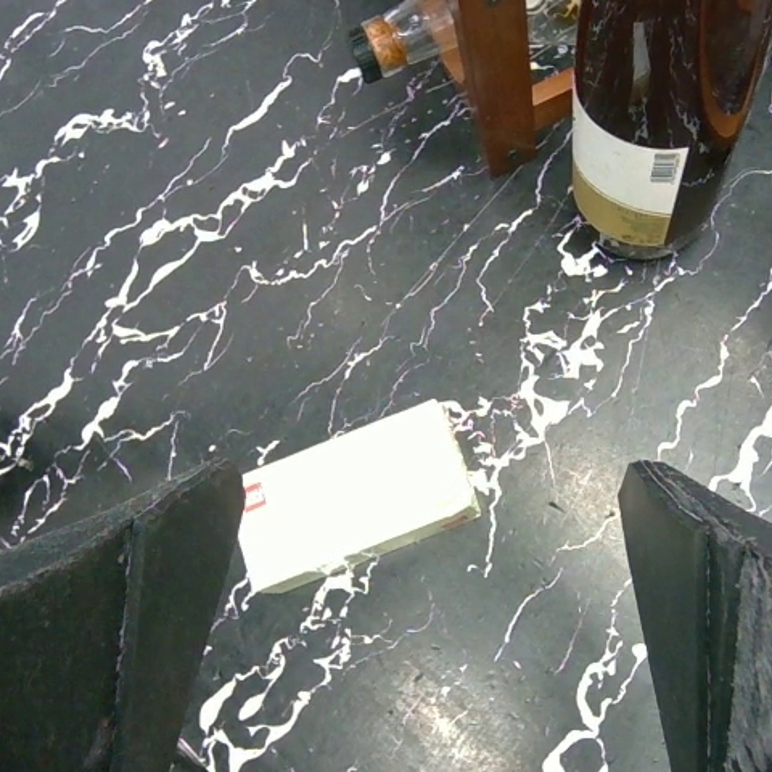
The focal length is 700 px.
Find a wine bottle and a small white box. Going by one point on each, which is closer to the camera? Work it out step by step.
Wine bottle: at (669, 52), depth ≈ 24.0 cm
Small white box: at (370, 491), depth ≈ 32.5 cm
Depths: 24.0 < 32.5
Closer: wine bottle
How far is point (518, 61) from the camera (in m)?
0.323
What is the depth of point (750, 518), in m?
0.107
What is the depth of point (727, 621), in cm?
9.4
